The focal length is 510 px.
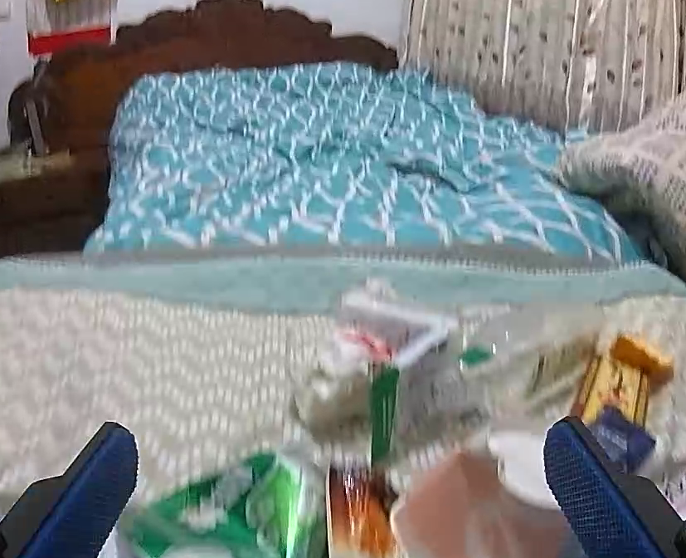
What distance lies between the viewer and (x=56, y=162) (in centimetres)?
159.6

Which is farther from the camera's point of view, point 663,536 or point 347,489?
point 347,489

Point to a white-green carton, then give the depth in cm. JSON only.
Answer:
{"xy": [387, 371], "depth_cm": 28.2}

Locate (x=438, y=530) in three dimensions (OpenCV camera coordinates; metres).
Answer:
(0.040, 0.104, 0.191)

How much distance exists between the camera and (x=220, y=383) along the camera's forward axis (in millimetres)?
331

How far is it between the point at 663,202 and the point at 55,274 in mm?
845

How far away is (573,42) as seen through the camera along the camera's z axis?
1517 millimetres

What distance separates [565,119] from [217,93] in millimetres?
1293

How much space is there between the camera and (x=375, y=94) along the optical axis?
6.703 feet

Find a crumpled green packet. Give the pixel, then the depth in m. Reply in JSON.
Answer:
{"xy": [226, 521], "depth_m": 0.191}

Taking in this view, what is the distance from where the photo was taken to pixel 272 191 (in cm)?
88.8

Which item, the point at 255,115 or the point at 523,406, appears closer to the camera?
the point at 523,406

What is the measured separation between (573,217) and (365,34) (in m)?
1.969

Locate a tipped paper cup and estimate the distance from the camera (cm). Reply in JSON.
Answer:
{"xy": [475, 554], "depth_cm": 17.6}

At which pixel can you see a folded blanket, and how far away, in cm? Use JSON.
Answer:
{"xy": [674, 163], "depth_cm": 69.4}

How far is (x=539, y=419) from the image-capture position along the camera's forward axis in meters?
0.303

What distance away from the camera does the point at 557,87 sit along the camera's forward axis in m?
1.633

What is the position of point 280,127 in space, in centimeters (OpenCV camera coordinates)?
(-19.2, -46.7, 151.6)

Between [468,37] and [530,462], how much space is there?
2255 mm

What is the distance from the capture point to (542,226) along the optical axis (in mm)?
735

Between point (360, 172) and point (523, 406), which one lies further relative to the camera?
point (360, 172)
